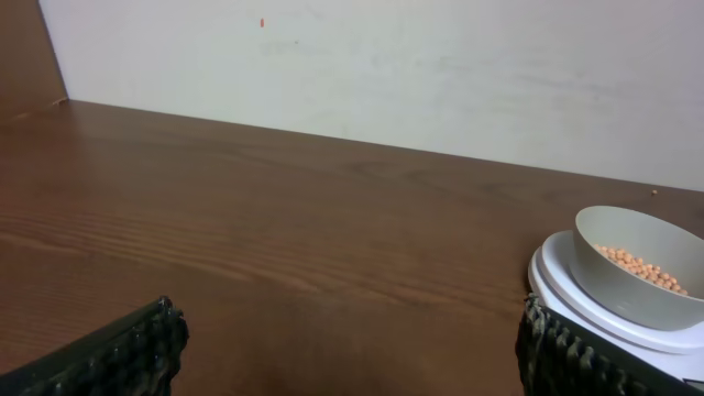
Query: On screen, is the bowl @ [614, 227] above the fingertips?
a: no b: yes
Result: b
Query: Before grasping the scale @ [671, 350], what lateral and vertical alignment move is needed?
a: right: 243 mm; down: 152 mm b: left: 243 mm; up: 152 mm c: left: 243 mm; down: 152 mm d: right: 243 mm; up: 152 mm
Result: a
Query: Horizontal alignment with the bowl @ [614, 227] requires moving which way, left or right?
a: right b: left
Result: a
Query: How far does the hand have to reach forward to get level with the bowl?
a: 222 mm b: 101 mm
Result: a
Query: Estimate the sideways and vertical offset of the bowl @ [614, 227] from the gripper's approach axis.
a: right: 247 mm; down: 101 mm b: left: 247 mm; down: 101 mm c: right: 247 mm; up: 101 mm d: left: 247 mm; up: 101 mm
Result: a
